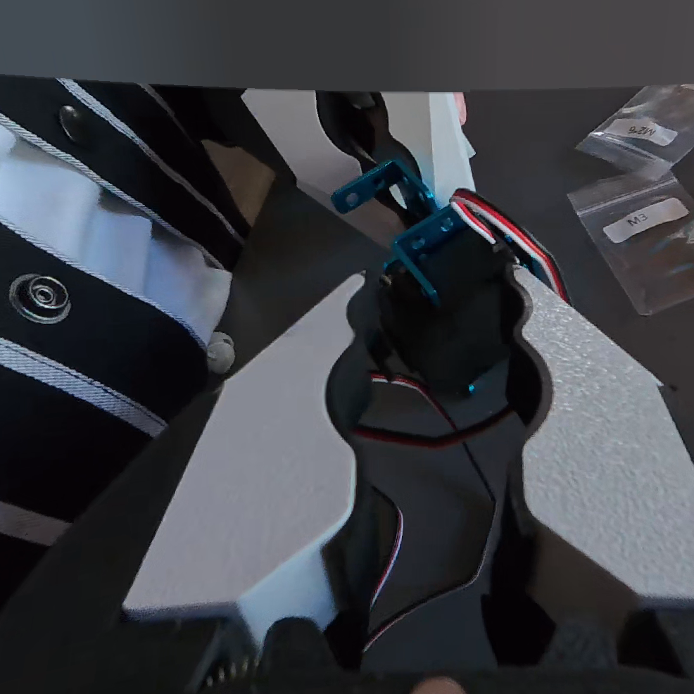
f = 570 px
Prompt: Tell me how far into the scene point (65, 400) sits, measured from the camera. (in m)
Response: I'd estimate 0.187 m.

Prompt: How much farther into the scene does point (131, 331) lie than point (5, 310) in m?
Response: 0.033 m, approximately.

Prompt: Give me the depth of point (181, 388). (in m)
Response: The camera is 0.231 m from point (181, 388).

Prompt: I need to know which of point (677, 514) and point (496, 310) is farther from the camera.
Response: Point (496, 310) lies farther out.

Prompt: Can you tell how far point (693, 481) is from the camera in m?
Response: I'd estimate 0.071 m.

